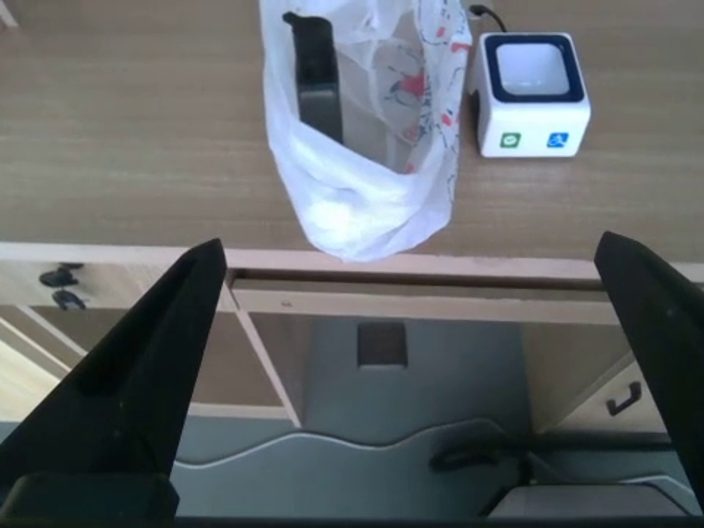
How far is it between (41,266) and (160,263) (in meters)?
0.129

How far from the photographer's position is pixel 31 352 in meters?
0.698

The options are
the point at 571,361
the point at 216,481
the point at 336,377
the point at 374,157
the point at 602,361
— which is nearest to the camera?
the point at 374,157

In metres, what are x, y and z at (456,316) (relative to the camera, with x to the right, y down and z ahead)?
(0.118, 0.060, 0.544)

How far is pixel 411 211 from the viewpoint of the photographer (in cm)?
35.1

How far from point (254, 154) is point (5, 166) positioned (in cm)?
24.4

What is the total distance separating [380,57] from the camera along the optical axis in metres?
0.558

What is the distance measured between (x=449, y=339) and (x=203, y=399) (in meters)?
0.566

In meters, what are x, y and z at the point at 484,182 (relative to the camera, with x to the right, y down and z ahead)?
(0.126, -0.077, 0.461)

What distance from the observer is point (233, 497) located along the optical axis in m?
0.964

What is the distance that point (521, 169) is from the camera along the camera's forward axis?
0.470m

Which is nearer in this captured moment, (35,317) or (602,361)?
(35,317)

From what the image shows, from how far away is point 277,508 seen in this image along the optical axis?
95.7 centimetres

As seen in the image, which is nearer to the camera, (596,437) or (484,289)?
(484,289)

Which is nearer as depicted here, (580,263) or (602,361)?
(580,263)

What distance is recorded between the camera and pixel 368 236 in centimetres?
36.0

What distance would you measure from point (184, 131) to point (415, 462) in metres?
0.793

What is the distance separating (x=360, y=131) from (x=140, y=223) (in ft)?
0.738

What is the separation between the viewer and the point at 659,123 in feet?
1.656

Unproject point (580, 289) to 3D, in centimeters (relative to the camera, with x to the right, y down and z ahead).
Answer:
(24.1, 2.8, 50.7)

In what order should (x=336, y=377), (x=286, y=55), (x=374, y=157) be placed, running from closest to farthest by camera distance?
(x=286, y=55), (x=374, y=157), (x=336, y=377)

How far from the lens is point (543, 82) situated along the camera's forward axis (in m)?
0.450

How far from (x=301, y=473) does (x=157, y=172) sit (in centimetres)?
73.3
